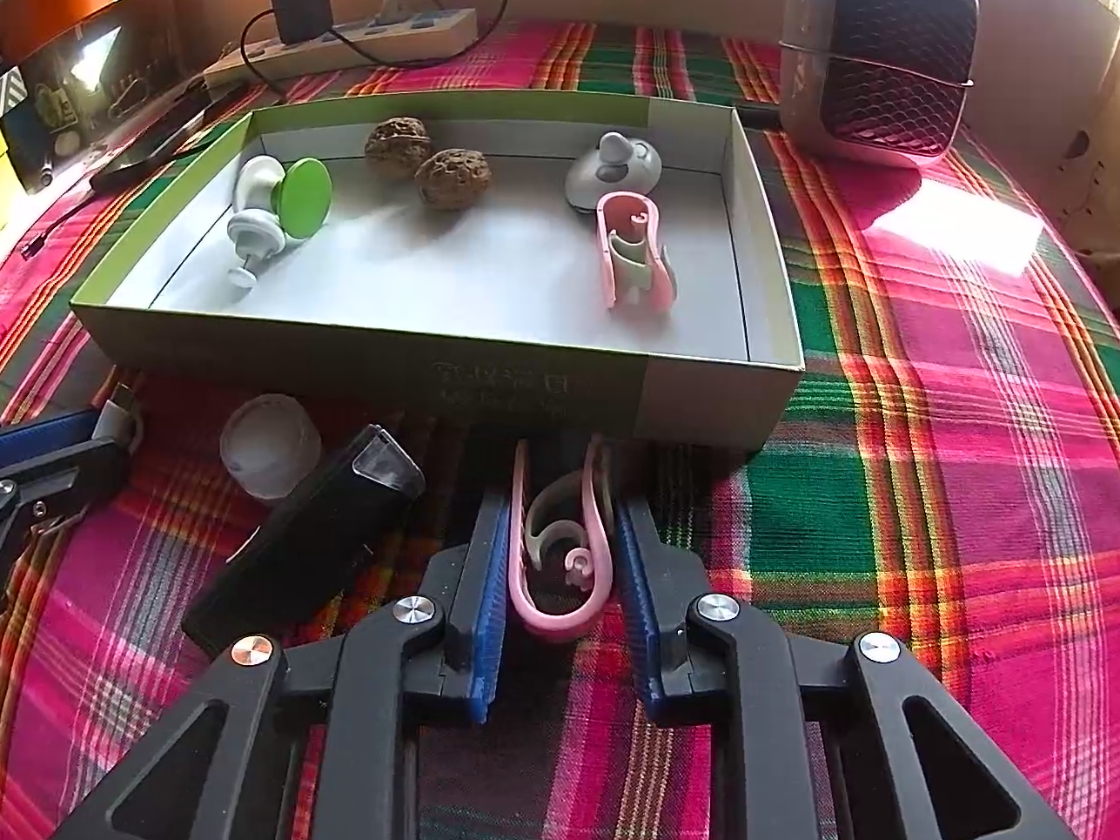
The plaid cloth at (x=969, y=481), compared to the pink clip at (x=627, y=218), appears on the right side in the image.
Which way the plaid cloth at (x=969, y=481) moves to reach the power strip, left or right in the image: left.
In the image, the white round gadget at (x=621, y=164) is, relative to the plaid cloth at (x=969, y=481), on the left.
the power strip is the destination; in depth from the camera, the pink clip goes farther
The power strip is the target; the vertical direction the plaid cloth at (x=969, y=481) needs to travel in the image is up.
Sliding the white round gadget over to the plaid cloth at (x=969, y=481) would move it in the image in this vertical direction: down.
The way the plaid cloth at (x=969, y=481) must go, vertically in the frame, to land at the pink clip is up.
